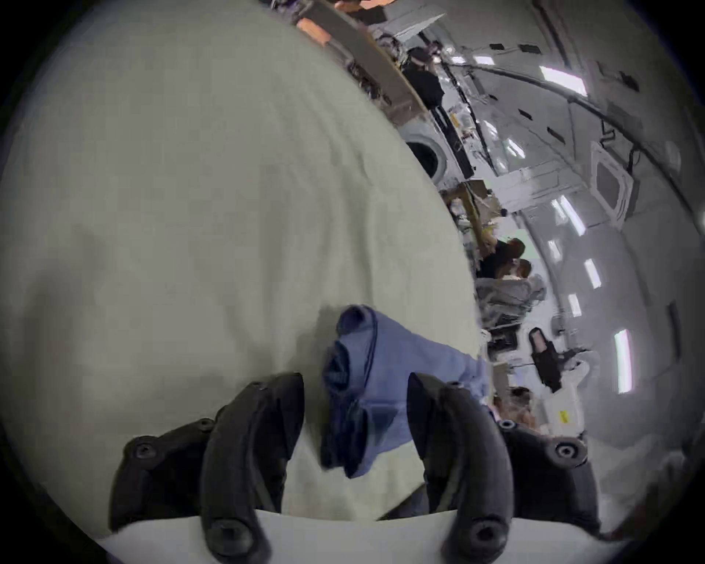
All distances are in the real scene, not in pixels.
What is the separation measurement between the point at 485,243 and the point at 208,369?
202.9 cm

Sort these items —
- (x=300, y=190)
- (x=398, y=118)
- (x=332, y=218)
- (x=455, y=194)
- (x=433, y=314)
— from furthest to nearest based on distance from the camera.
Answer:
(x=455, y=194)
(x=398, y=118)
(x=433, y=314)
(x=332, y=218)
(x=300, y=190)

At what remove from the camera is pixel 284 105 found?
6.01 inches

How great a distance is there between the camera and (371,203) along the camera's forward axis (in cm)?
24.8

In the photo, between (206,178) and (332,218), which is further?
(332,218)

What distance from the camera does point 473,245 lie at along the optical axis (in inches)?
57.71

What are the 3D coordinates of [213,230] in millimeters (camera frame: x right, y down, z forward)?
(-73, -27, 91)

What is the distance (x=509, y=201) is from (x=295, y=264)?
7.388 metres

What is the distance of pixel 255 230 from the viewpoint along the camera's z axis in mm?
113

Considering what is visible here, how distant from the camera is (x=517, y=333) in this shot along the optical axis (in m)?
5.495

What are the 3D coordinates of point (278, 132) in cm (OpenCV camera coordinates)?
(-6.4, -12.9, 14.3)

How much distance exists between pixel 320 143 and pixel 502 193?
7.070m

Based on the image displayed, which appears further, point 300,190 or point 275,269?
point 300,190

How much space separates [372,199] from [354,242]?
91 millimetres

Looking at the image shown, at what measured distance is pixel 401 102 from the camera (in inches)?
34.11

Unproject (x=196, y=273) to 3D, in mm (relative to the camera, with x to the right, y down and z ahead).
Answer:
(-74, -5, 81)

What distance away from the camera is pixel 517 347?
5461 millimetres

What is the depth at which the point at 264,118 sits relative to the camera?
131mm

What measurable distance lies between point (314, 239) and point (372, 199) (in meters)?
0.135

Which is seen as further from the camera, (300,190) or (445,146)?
(445,146)

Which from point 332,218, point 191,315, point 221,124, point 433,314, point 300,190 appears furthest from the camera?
point 433,314

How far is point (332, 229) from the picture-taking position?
0.173 m

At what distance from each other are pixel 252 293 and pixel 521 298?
1.752 meters
